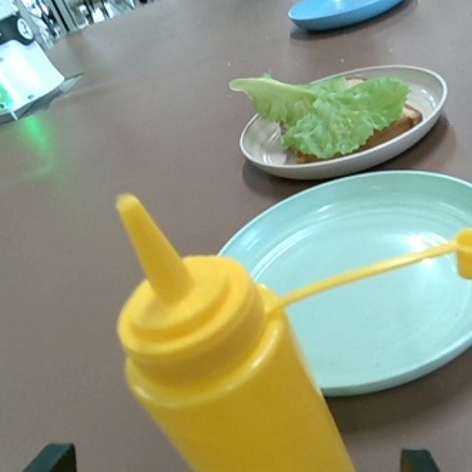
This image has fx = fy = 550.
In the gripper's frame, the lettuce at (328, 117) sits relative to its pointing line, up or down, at 14.5 cm up.
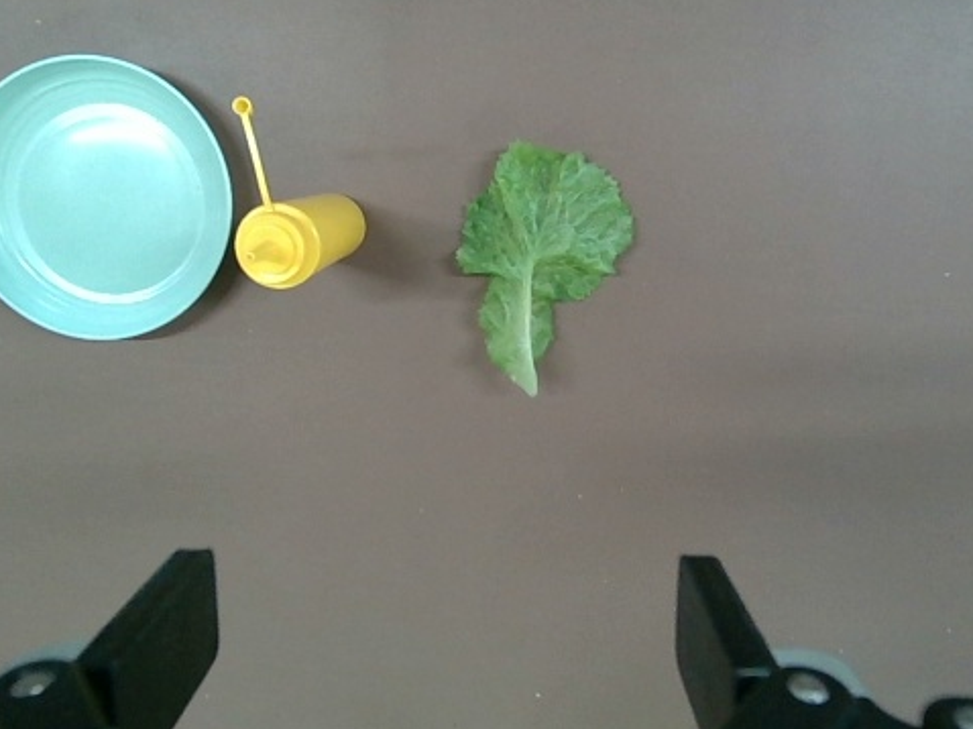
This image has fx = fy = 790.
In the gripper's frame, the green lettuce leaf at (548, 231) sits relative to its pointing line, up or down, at 5.3 cm up.
